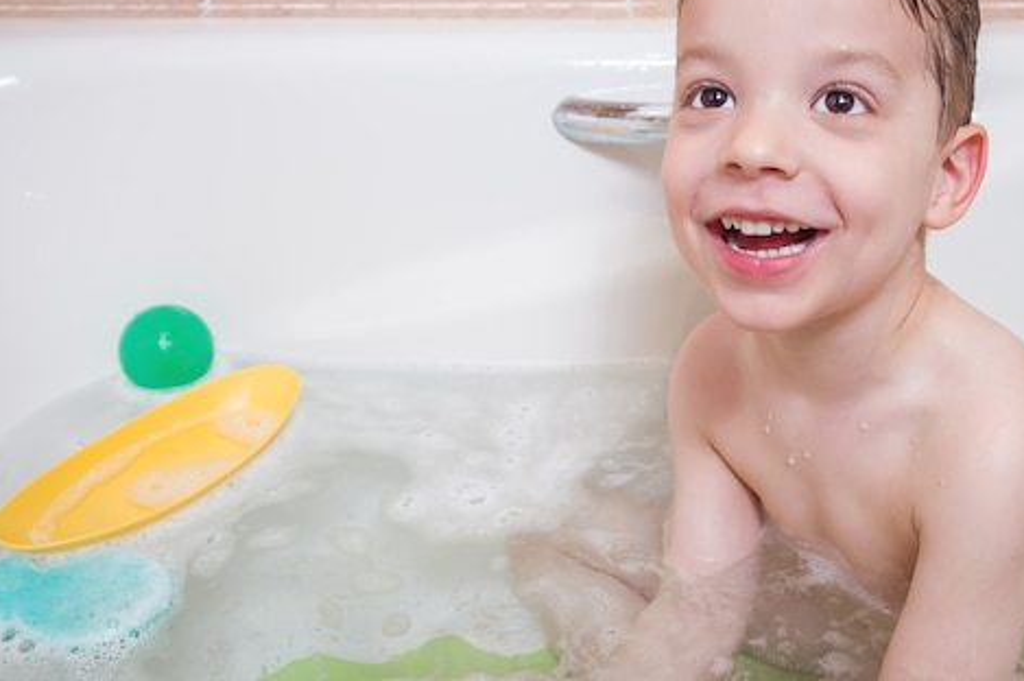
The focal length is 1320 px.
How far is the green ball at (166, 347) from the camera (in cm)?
118.8
